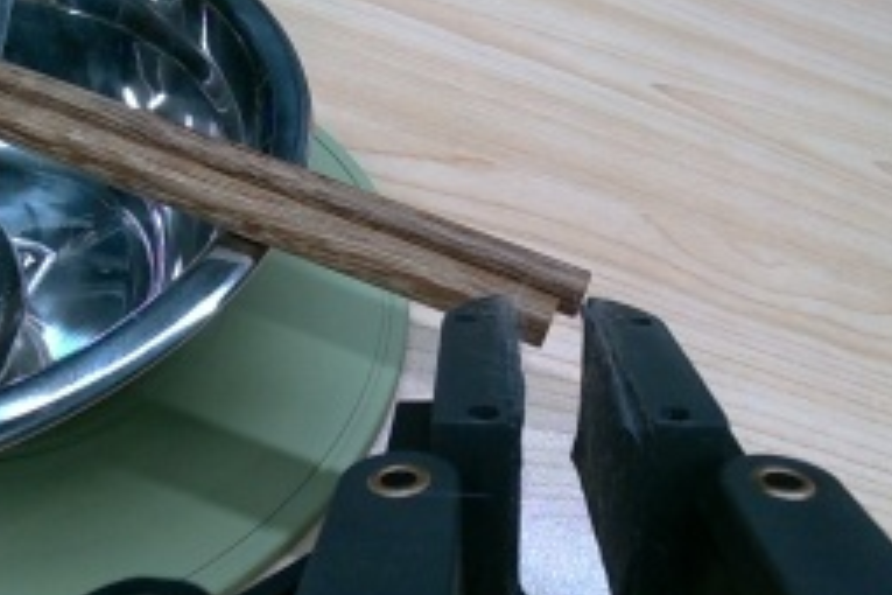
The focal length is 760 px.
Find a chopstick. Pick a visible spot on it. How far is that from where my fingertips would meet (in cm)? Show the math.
Where the fingertips would meet: pixel (545, 383), depth ≈ 11.2 cm
Chopstick: pixel (400, 246), depth ≈ 9.9 cm
Ahead = object depth − fingertip depth = 9.9 − 11.2 = -1.3 cm
Right of the fingertips ≈ -2.0 cm
Down from the fingertips ≈ -1.8 cm
Distance = √(ahead² + right² + down²) = √((-1.3)² + (-2.0)² + (-1.8)²) = 3.0 cm
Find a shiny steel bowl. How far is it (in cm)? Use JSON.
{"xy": [138, 22], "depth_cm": 15.6}
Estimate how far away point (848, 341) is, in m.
0.195
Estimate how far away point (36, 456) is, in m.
0.134
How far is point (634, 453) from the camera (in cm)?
7.8
